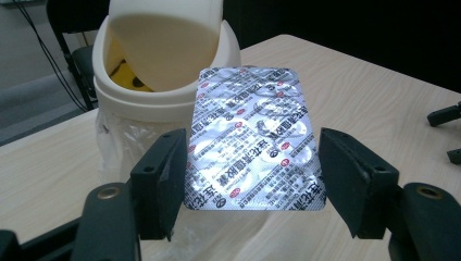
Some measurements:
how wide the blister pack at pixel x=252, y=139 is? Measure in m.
The blister pack at pixel x=252, y=139: about 0.054 m.
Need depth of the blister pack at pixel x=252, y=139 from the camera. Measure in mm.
I'd estimate 102 mm.
